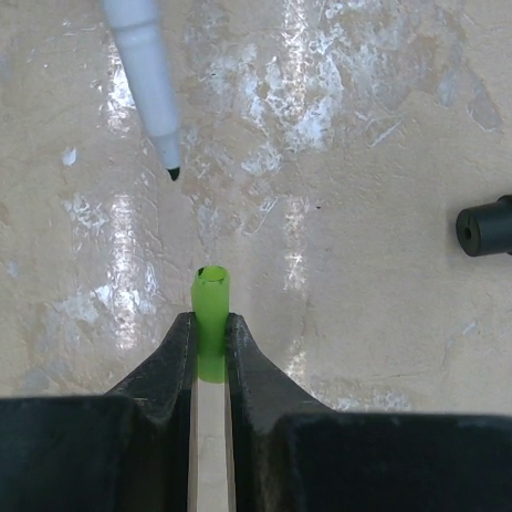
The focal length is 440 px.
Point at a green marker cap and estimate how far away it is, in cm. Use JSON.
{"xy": [210, 319], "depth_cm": 13.5}
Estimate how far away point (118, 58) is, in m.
0.230
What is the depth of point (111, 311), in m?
0.243
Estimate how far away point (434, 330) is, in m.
0.236
